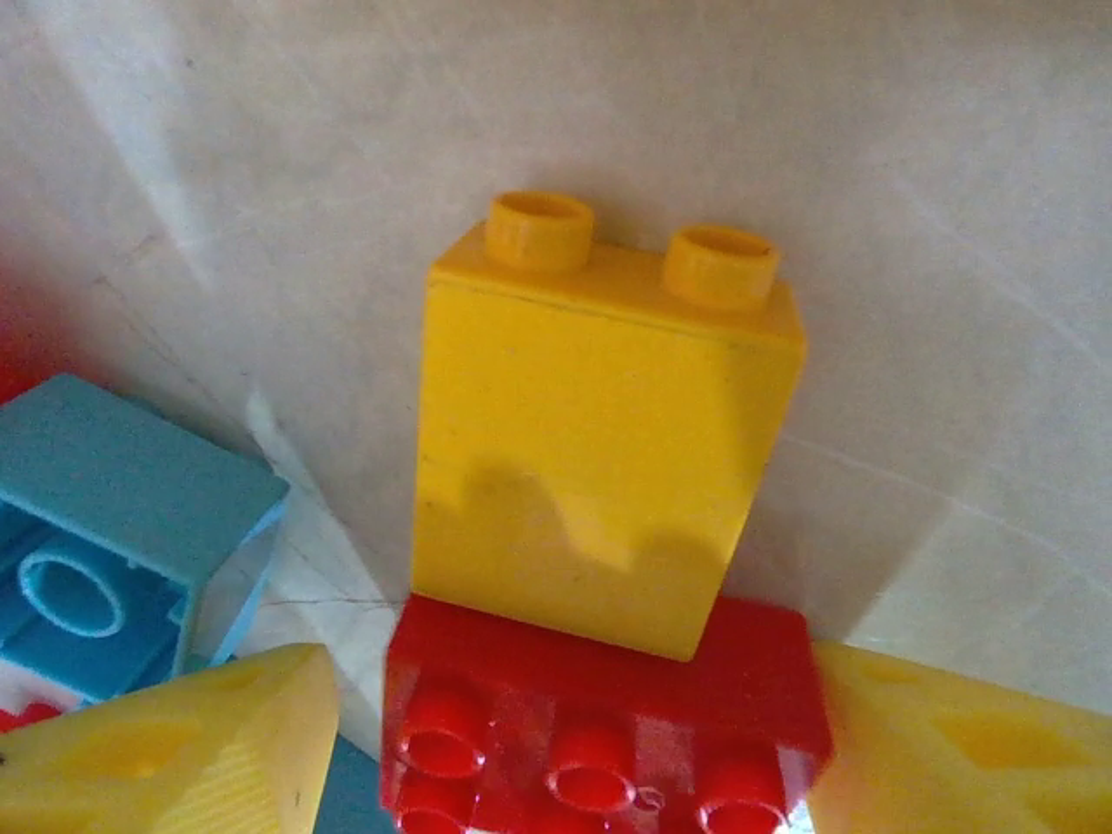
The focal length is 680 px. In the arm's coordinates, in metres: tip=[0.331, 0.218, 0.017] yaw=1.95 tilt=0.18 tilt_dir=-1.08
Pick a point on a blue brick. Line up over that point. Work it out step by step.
Blue brick: pixel (105, 539)
Going straight down, the gripper lands at: (558, 676)
Gap right in the picture ≈ -0.045 m
Gap up in the picture ≈ 0.031 m
Picture right, in the arm's axes = (cos(yaw), sin(yaw)) = (cos(1.95), sin(1.95)) = (-0.370, 0.929)
Picture up, in the arm's axes = (-sin(yaw), cos(yaw)) = (-0.929, -0.370)
Move = gap right · picture right + gap up · picture up = -0.045 · (-0.370, 0.929) + 0.031 · (-0.929, -0.370) = (-0.012, -0.053) m
Goal = tip + move = (0.331, 0.218) + (-0.012, -0.053) = (0.319, 0.165) m
Length of the move = √((-0.012)² + (-0.053)²) = 0.054 m
Lined up already (within 0.02 m)? 0.054 ≥ 0.02, so no
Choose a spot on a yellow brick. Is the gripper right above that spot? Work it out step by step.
Yellow brick: pixel (600, 452)
Going straight down, the gripper lands at: (558, 676)
Gap right in the picture ≈ 0.006 m
Gap up in the picture ≈ 0.043 m
Picture right, in the arm's axes = (cos(yaw), sin(yaw)) = (cos(1.95), sin(1.95)) = (-0.370, 0.929)
Picture up, in the arm's axes = (-sin(yaw), cos(yaw)) = (-0.929, -0.370)
Move = gap right · picture right + gap up · picture up = 0.006 · (-0.370, 0.929) + 0.043 · (-0.929, -0.370) = (-0.042, -0.010) m
Goal = tip + move = (0.331, 0.218) + (-0.042, -0.010) = (0.289, 0.208) m
Length of the move = √((-0.042)² + (-0.010)²) = 0.043 m
Lined up (within 0.02 m)? 0.043 ≥ 0.02, so no
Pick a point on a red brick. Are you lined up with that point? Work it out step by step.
Red brick: pixel (600, 721)
Going straight down, the gripper lands at: (558, 676)
Gap right in the picture ≈ 0.008 m
Gap up in the picture ≈ 0.014 m, ignoring height (the point only appears below the landing spot because of the viewpoint)
Picture right, in the arm's axes = (cos(yaw), sin(yaw)) = (cos(1.95), sin(1.95)) = (-0.370, 0.929)
Picture up, in the arm's axes = (-sin(yaw), cos(yaw)) = (-0.929, -0.370)
Move = gap right · picture right + gap up · picture up = 0.008 · (-0.370, 0.929) + 0.014 · (-0.929, -0.370) = (-0.016, 0.002) m
Goal = tip + move = (0.331, 0.218) + (-0.016, 0.002) = (0.315, 0.220) m
Length of the move = √((-0.016)² + 0.002²) = 0.016 m
Lined up (within 0.02 m)? 0.016 < 0.02, so yes
